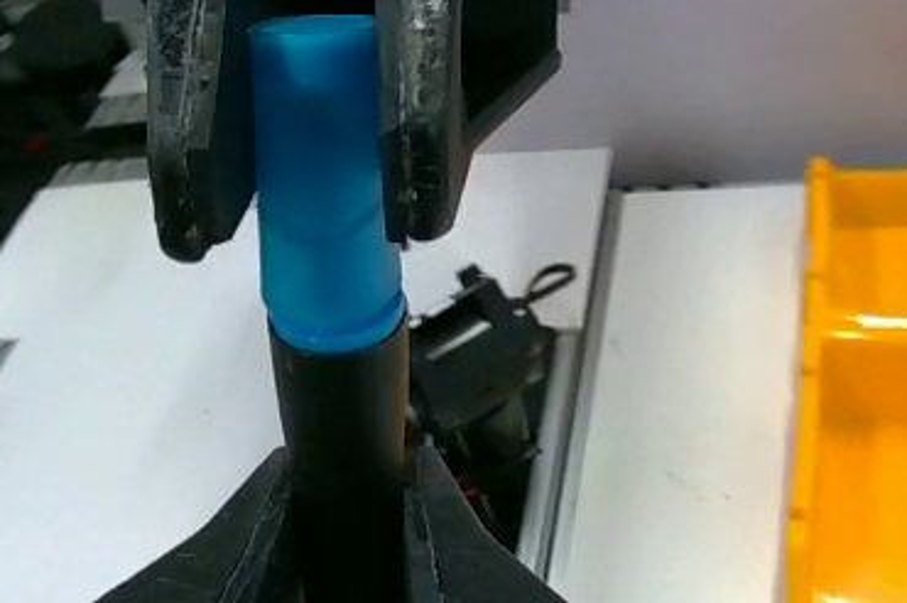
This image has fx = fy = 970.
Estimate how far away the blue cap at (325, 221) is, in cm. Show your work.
True span ≈ 3.5 cm
Endpoints: (305, 19), (338, 351)
Apparent span = sqrt((338 - 305)^2 + (351 - 19)^2) = 334 px
Depth = focal length * true span / apparent span = 970 * 3.5 / 334 = 10.2 cm
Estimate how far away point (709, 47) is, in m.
0.70
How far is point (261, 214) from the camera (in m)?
0.11
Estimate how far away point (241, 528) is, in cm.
10.5
